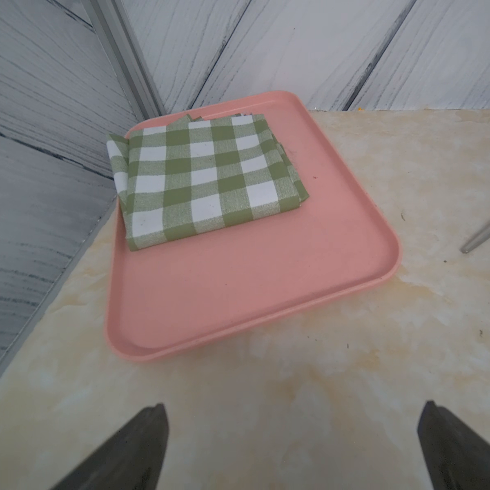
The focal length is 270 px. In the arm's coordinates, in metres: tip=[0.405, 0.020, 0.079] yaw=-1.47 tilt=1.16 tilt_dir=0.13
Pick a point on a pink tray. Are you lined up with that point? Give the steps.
Pink tray: pixel (203, 286)
Spot straight below the gripper: (289, 442)
Offset right in the image ≈ -0.063 m
Offset up in the image ≈ 0.093 m
Image right, in the arm's axes = (cos(yaw), sin(yaw)) = (cos(-1.47), sin(-1.47)) = (0.101, -0.995)
Image up, in the arm's axes = (-sin(yaw), cos(yaw)) = (0.995, 0.101)
Move = offset right × image right + offset up × image up = -0.063 × (0.101, -0.995) + 0.093 × (0.995, 0.101) = (0.086, 0.072) m
Goal = tip + move = (0.405, 0.020) + (0.086, 0.072) = (0.491, 0.092) m
Length of the move = √(0.086² + 0.072²) = 0.112 m
Lined up (within 0.02 m)? 0.112 ≥ 0.02, so no
